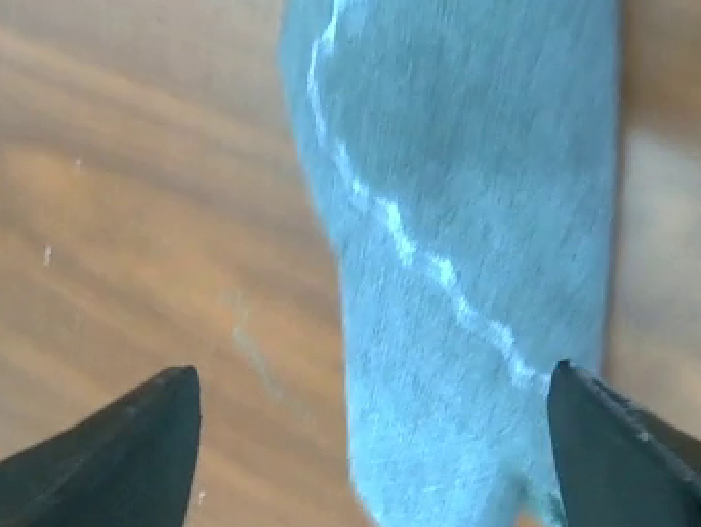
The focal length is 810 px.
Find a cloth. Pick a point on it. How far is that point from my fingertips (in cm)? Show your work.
Where the fingertips would meet: at (371, 380), depth ≈ 14.9 cm
Cloth: at (451, 29), depth ≈ 17.2 cm
Ahead = object depth − fingertip depth = 17.2 − 14.9 = 2.3 cm
Right of the fingertips ≈ 1.7 cm
Down from the fingertips ≈ -7.2 cm
Total distance = √(ahead² + right² + down²) = √(2.3² + 1.7² + (-7.2)²) = 7.7 cm
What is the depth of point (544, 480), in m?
0.223
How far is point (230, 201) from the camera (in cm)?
26.7
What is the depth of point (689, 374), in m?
0.232
